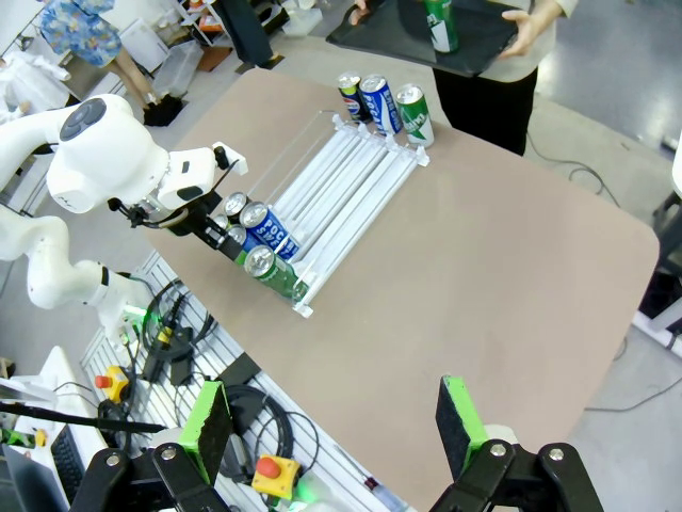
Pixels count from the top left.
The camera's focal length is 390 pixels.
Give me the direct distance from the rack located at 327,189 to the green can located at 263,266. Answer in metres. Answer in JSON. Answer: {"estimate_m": 0.264}
